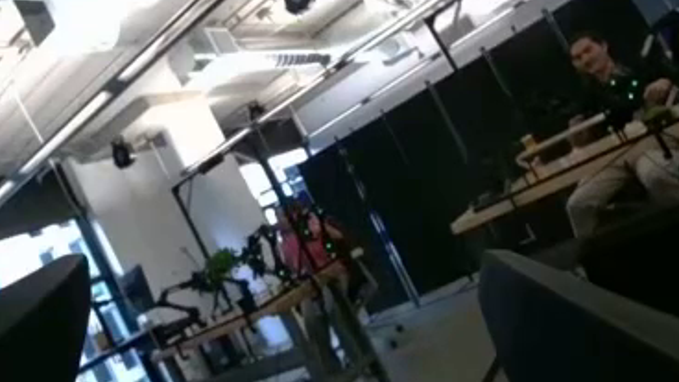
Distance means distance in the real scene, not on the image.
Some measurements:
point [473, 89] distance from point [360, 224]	1.06 meters
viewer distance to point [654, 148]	2.67 meters
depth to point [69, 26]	2.72 meters
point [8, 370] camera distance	0.07 meters
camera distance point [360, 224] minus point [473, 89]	0.50 meters
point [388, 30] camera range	3.64 meters
